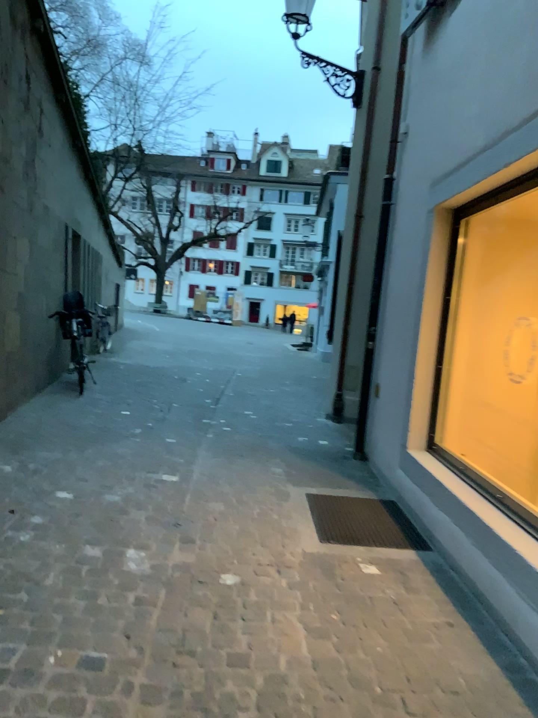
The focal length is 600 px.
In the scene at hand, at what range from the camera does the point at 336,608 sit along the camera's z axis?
256 cm

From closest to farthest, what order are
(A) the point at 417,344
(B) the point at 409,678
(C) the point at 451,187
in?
(B) the point at 409,678
(C) the point at 451,187
(A) the point at 417,344

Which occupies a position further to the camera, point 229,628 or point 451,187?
point 451,187

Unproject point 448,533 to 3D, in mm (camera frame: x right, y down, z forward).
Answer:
(943, 949, 3123)

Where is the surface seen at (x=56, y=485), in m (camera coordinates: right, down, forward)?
(-1.32, 0.84, 3.72)

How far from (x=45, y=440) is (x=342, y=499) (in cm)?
233

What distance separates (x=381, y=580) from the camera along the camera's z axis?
2.87 m

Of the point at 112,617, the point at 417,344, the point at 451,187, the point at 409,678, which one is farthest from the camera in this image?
the point at 417,344

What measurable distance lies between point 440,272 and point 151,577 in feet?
8.88

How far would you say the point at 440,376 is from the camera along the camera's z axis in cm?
416

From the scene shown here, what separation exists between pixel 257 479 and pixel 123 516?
4.16ft

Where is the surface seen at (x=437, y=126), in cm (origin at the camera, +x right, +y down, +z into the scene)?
(113, -150, 397)

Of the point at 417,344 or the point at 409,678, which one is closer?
the point at 409,678

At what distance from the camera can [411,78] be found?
4652 mm

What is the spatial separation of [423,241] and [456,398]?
112 centimetres

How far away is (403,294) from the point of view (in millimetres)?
4488

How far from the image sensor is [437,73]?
4082 mm

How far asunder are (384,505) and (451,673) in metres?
1.95

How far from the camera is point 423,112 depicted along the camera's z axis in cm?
434

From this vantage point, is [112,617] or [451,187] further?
[451,187]

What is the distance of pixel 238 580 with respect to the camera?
2.73m

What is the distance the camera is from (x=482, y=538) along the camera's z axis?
9.10 ft

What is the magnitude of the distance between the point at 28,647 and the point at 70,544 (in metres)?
0.86
